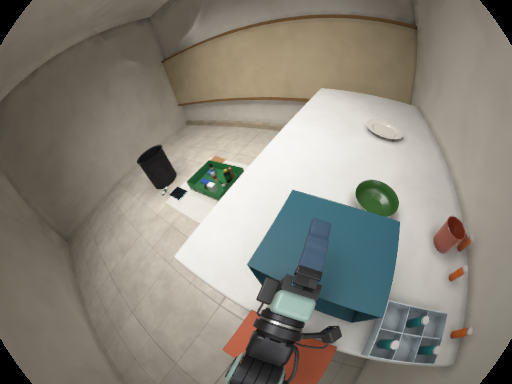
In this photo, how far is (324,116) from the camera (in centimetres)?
102.9

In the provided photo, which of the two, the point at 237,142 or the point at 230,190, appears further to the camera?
the point at 237,142

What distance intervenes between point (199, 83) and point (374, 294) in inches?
127.86

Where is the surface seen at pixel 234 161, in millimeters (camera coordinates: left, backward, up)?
(262, -2132, 371)

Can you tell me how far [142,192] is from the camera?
212.3 cm

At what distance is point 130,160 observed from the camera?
2.657m

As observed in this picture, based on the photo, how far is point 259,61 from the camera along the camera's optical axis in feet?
5.900

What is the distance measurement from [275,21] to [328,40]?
61.7 centimetres

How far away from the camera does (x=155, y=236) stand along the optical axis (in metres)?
1.551

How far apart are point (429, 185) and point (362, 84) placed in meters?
1.465

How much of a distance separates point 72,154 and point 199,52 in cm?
255.0

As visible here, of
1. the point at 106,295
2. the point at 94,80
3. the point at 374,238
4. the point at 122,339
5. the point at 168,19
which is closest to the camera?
the point at 374,238

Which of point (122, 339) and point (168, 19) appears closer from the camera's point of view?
point (122, 339)

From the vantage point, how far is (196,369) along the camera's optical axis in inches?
27.52

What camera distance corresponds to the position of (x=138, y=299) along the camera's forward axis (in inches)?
43.12

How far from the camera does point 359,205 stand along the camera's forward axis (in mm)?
484

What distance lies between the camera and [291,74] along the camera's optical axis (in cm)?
174.9

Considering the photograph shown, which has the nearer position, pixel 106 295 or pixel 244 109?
pixel 106 295

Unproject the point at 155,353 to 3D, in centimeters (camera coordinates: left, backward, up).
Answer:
(74.2, -76.8, -119.2)

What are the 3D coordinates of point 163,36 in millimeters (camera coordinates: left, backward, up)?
(1674, -2019, 2813)

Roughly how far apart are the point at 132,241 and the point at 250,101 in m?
2.417

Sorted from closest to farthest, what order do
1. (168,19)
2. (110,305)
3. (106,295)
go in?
(110,305)
(106,295)
(168,19)

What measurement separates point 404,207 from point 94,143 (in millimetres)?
3590
